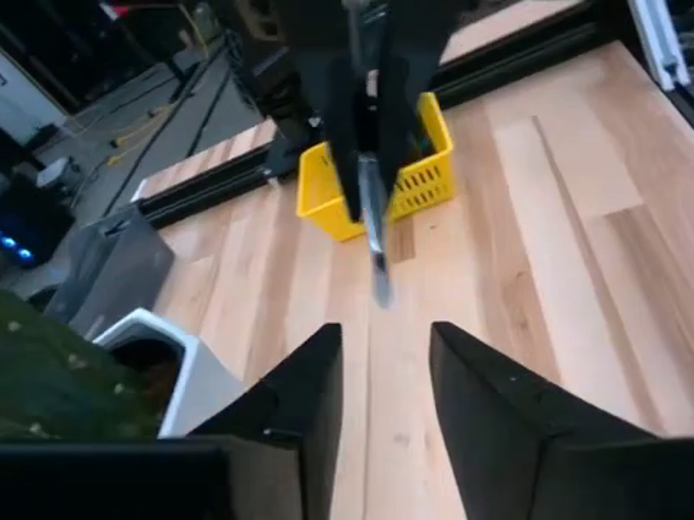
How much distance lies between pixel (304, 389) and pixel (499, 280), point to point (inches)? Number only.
12.2
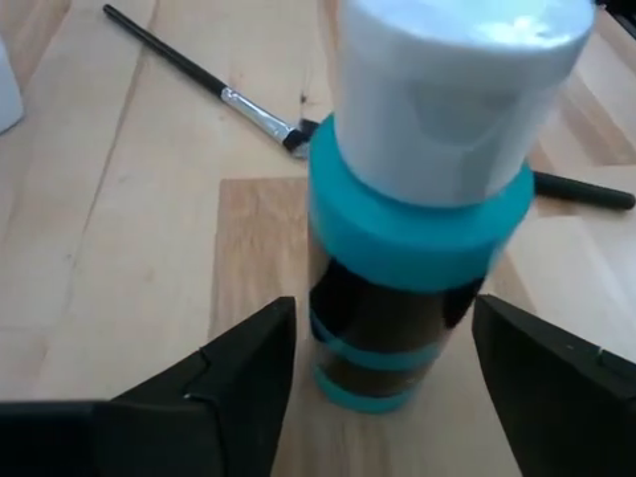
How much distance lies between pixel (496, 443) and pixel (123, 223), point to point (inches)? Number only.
5.3
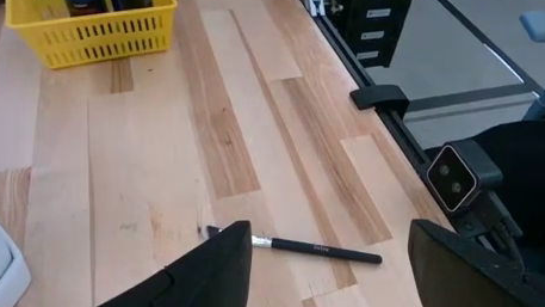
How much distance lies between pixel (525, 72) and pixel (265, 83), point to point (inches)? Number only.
82.7
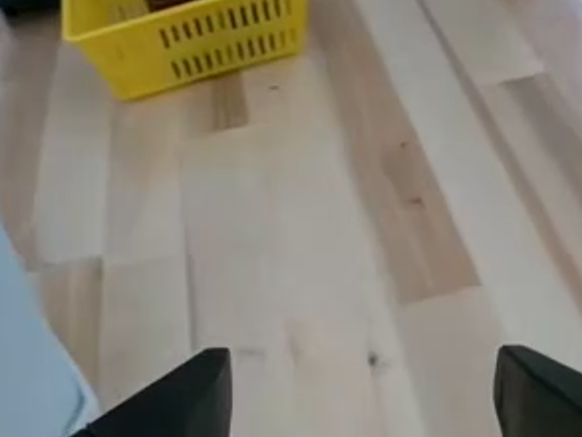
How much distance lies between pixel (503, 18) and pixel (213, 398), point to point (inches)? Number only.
15.8
